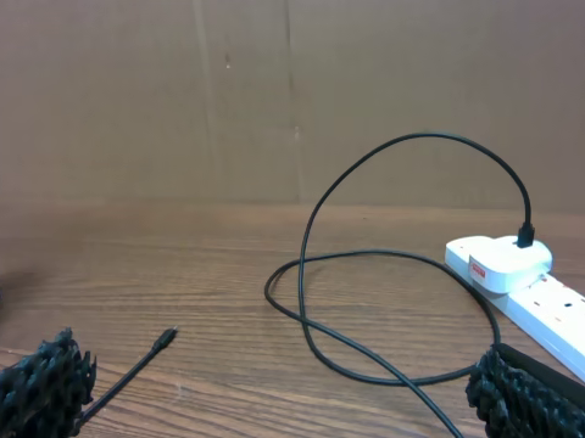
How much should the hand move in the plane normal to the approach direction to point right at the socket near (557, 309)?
Right by 22.7cm, then down by 14.1cm.
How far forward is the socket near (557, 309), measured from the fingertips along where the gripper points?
20.4cm.
